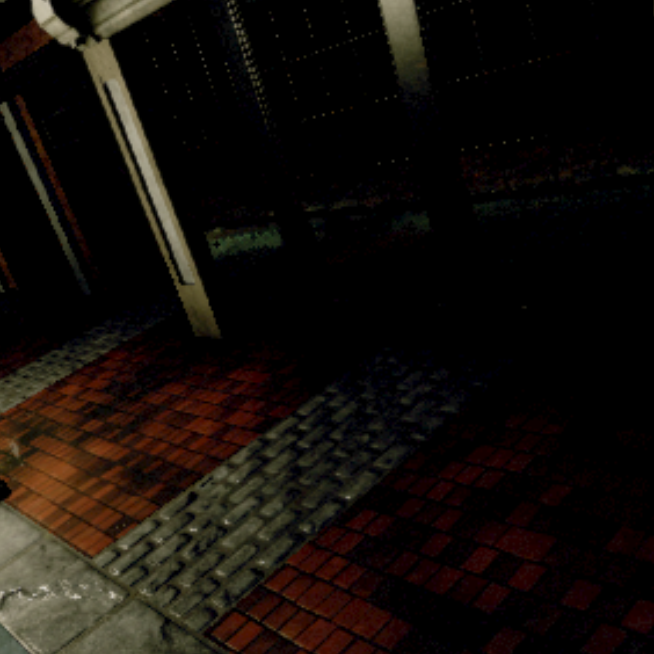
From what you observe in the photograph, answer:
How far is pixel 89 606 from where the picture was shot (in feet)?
13.2

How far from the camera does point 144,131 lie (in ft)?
23.0

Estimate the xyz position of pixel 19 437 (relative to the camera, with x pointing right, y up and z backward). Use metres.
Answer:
(-3.06, -1.11, -6.92)

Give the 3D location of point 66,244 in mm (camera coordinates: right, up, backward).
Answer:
(-4206, 1256, -11551)

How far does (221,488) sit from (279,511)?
2.03 feet

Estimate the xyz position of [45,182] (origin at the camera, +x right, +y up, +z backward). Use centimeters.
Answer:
(-437, 216, -1116)

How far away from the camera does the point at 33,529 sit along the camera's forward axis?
16.6 ft

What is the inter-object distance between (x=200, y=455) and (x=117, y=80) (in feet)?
12.0

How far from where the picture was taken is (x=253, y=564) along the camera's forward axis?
158 inches

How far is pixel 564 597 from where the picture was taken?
3.27 meters

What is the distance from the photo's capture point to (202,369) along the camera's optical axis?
7.10 meters

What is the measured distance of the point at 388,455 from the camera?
15.4ft

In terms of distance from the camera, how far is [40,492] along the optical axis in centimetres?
565

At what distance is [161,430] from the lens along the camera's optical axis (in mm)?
6083

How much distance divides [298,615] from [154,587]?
98cm

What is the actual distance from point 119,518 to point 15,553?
0.79 metres

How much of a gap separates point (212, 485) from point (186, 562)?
2.66 ft
